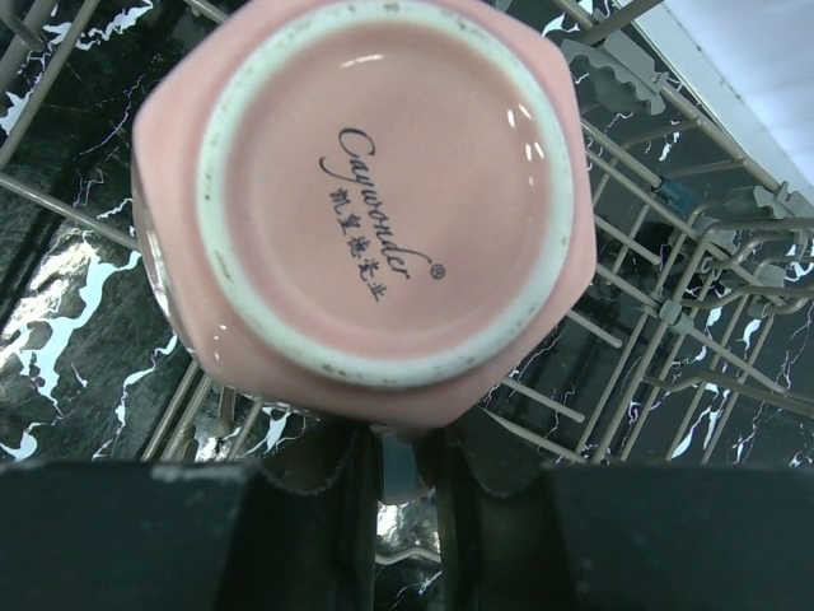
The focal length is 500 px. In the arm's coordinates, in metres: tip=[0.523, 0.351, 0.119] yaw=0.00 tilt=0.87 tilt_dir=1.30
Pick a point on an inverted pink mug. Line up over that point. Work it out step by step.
Inverted pink mug: at (382, 191)
Spot straight below the gripper: (347, 341)
Gap right in the picture ≈ -0.021 m (measured parallel to the ground, though from here the point appears right of the landing spot)
Gap up in the picture ≈ 0.043 m
Picture right, in the arm's axes = (cos(yaw), sin(yaw)) = (cos(0.00), sin(0.00)) = (1.000, 0.000)
Picture up, in the arm's axes = (-sin(yaw), cos(yaw)) = (0.000, 1.000)
Move = gap right · picture right + gap up · picture up = -0.021 · (1.000, 0.000) + 0.043 · (0.000, 1.000) = (-0.021, 0.043) m
New position = tip + move = (0.523, 0.351) + (-0.021, 0.043) = (0.502, 0.394) m
Length of the move = √((-0.021)² + 0.043²) = 0.048 m
Lined up before the move (within 0.02 m)? 0.048 ≥ 0.02, so no
